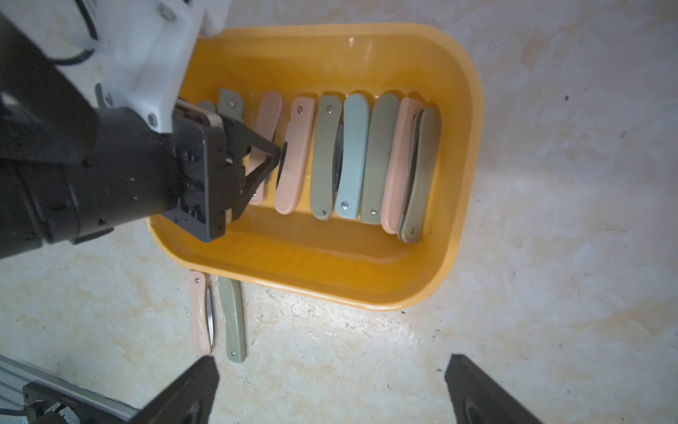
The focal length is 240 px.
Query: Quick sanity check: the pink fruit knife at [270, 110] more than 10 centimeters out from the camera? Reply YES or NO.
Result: YES
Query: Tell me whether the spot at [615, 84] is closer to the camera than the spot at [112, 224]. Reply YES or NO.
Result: NO
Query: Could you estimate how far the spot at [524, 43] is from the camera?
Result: 17.3 centimeters
